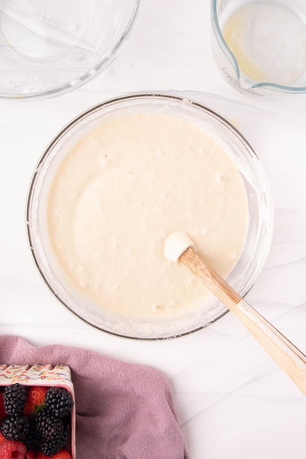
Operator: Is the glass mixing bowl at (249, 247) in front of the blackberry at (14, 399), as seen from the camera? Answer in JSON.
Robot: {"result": false}
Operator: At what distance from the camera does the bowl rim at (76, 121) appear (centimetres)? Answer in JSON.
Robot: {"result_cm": 42.8}
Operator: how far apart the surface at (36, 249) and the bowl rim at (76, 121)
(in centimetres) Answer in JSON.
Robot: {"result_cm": 12.5}
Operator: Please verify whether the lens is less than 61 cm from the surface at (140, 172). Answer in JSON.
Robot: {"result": true}
